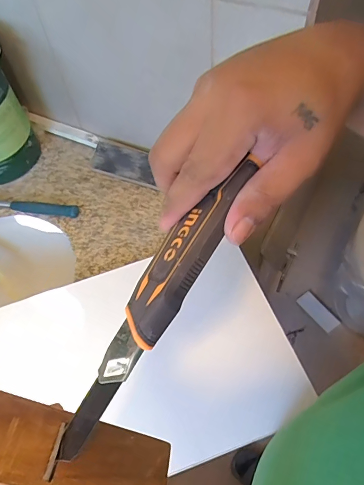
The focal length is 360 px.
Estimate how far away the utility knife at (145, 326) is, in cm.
21.6
